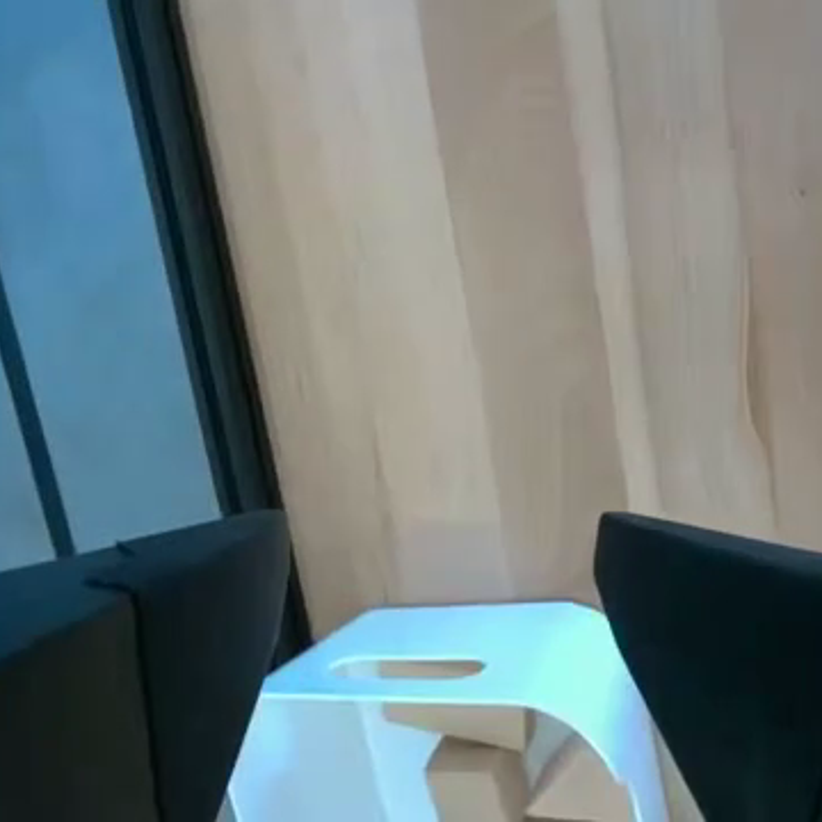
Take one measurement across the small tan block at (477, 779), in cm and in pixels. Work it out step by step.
Actual size: about 3.6 cm
Edges: (428, 779), (524, 779)
Size in pixels = 524 - 428 = 96 px
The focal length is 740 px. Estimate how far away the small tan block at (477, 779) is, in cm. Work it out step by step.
Distance from the camera = focal length * actual size / size in pixels = 740 * 3.6 / 96 = 27.8 cm
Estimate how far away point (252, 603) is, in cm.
8.8
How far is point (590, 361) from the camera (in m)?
0.255
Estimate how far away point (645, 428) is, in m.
0.251
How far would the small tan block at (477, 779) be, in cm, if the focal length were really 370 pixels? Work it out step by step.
Distance from the camera = focal length * actual size / size in pixels = 370 * 3.6 / 96 = 13.9 cm
